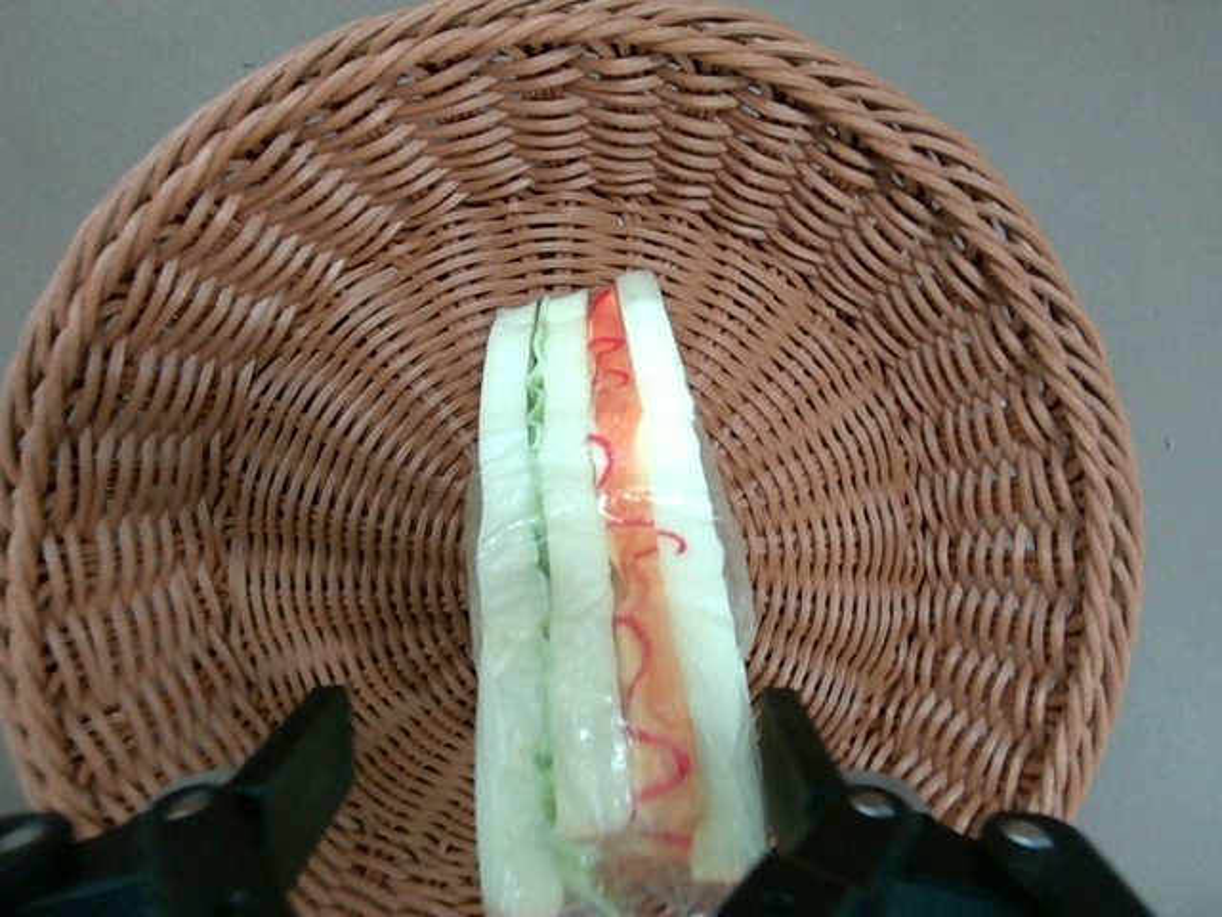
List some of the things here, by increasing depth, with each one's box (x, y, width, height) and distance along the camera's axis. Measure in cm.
1. wrapped sandwich: [468, 271, 298, 646], 12.1 cm
2. brown wicker basket: [0, 0, 1142, 915], 22.1 cm

